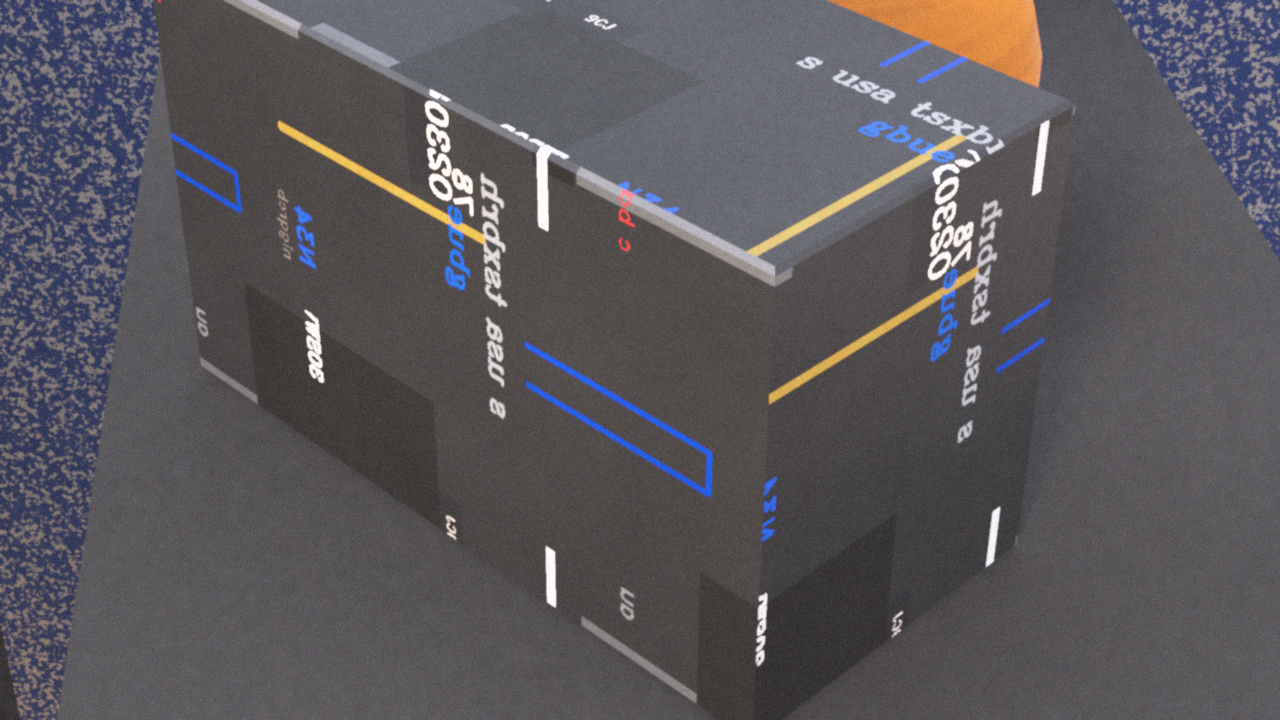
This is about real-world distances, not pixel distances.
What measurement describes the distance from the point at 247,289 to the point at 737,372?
11.5 centimetres

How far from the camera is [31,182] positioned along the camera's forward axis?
93.1cm

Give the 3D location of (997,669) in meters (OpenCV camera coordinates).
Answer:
(0.053, 0.046, 0.330)

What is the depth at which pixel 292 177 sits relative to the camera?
0.343 metres

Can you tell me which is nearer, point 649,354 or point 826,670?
point 649,354

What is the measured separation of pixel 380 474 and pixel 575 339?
68 mm

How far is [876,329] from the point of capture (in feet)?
0.964

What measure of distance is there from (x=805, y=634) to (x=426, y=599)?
63 mm

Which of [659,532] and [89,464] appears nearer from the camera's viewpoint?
[659,532]

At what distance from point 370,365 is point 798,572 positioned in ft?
0.271

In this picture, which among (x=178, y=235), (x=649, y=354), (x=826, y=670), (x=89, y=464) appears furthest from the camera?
(x=89, y=464)

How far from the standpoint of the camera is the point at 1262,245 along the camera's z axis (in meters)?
0.428

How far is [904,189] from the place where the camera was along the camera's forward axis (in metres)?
0.287

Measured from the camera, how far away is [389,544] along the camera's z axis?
353mm

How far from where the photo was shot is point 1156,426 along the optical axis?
0.380m

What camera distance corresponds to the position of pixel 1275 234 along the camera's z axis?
91.8 cm

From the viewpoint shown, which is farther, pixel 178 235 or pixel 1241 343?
pixel 178 235

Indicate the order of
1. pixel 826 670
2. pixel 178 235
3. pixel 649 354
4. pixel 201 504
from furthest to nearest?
pixel 178 235
pixel 201 504
pixel 826 670
pixel 649 354

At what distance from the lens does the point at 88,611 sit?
33.9cm

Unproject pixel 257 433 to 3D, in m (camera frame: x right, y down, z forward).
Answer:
(-0.065, 0.012, 0.377)

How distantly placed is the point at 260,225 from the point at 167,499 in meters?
0.047

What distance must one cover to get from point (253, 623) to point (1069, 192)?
19.4 cm

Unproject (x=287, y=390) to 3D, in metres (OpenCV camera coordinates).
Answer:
(-0.059, 0.005, 0.372)
